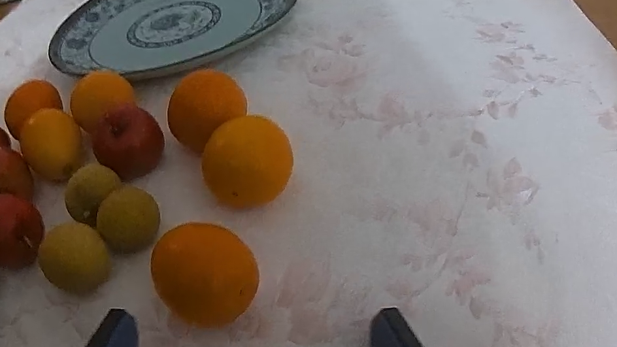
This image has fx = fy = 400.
Prompt: Would moving the orange at x=206, y=272 leftward in the camera view bring it horizontally closer to the brownish-green round fruit at x=71, y=255?
Response: yes

Prompt: Were this image turned on its side counterclockwise, would the brownish-green round fruit at x=71, y=255 be shown above or below the orange at x=206, y=272?
Response: below

Prompt: If the image were mistakenly rotated 180 degrees, which side of centre would the blue-patterned plate at x=173, y=19 land on, right or left?
Response: right

Prompt: If the blue-patterned plate at x=173, y=19 were pushed a little toward the right edge of the frame, would it get farther from the centre?
Response: no

